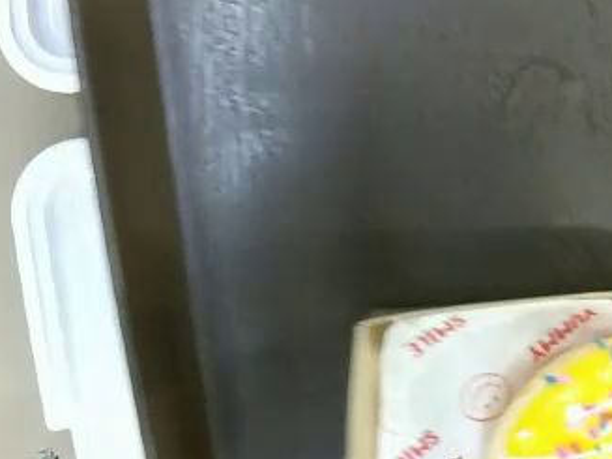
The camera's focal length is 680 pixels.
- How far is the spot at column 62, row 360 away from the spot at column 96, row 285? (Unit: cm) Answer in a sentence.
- The 3D distance between the spot at column 62, row 360 and the spot at column 96, row 285 comes to 5.2cm.
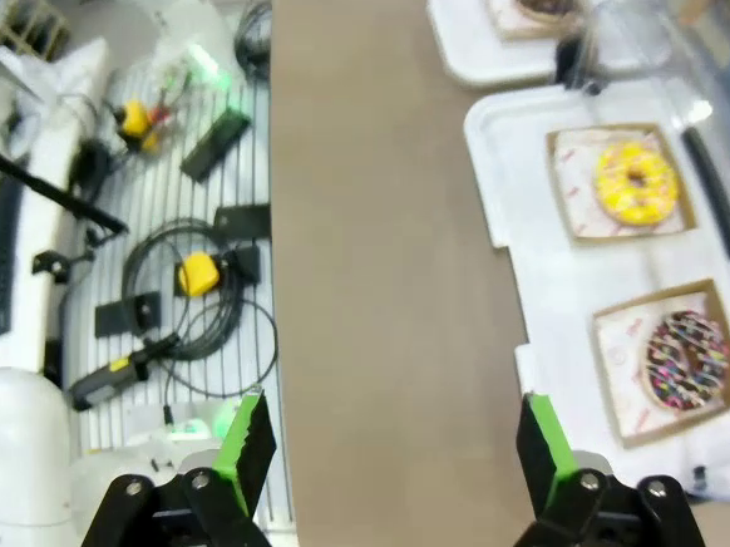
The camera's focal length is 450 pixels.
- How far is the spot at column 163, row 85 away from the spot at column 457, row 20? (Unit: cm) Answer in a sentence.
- The 3D distance between the spot at column 163, row 85 and the spot at column 457, row 20 comes to 58.6cm.
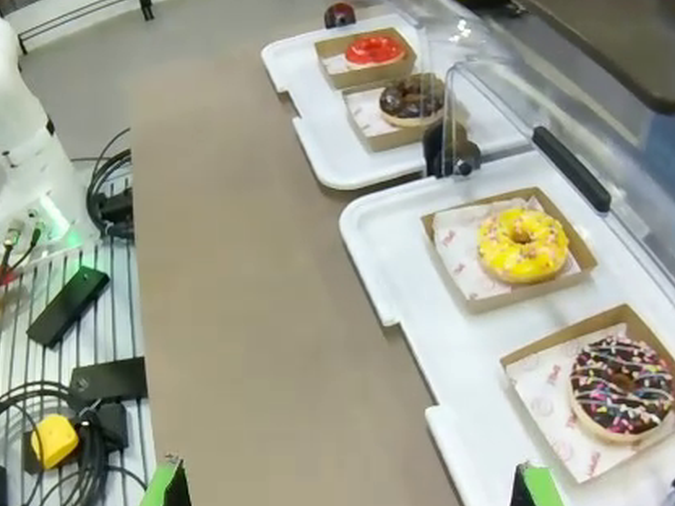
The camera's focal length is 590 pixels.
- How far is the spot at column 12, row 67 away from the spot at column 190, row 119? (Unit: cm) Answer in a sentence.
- The 3D distance between the spot at column 12, row 67 and the spot at column 190, row 119 comes to 30.5cm.
